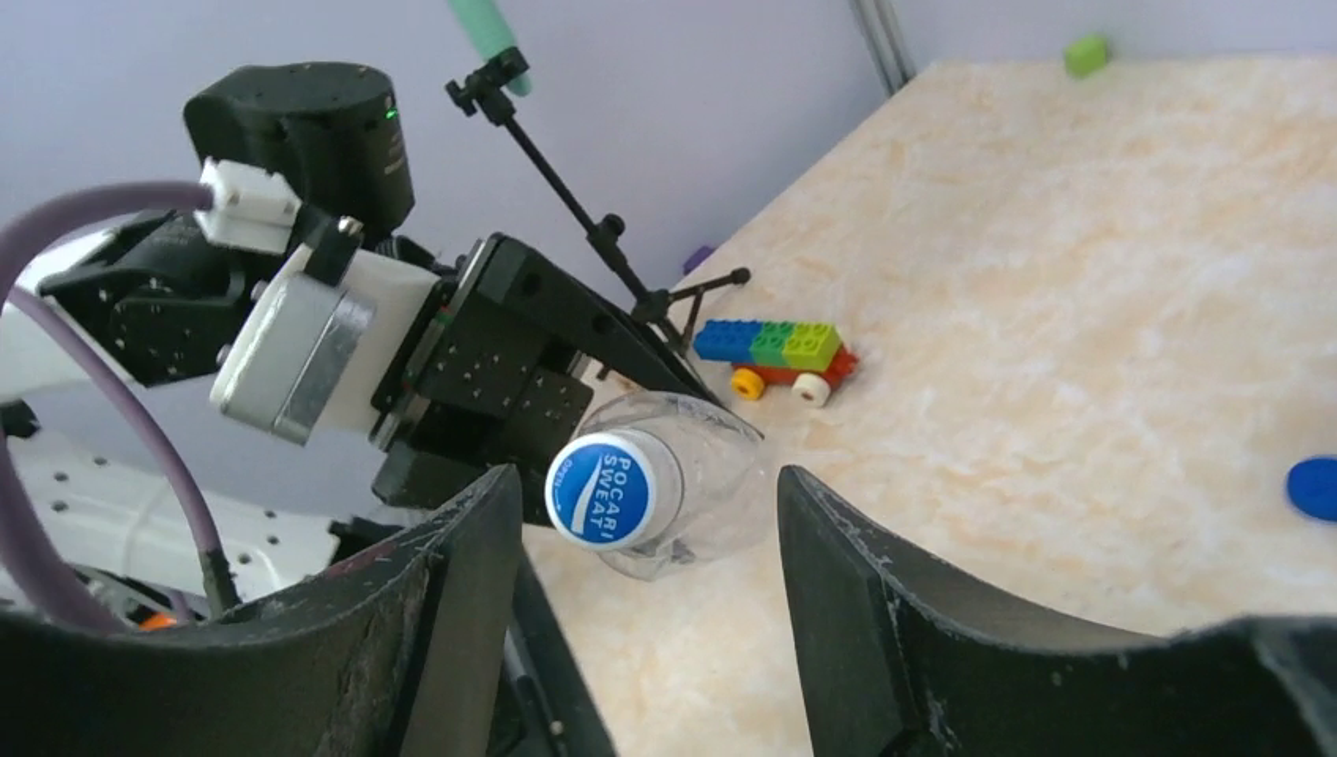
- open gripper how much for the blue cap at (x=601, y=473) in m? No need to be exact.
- About 0.03 meters, judging by the image.
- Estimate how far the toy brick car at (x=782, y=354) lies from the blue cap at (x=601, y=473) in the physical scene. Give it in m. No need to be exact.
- Best guess: 0.37 meters.
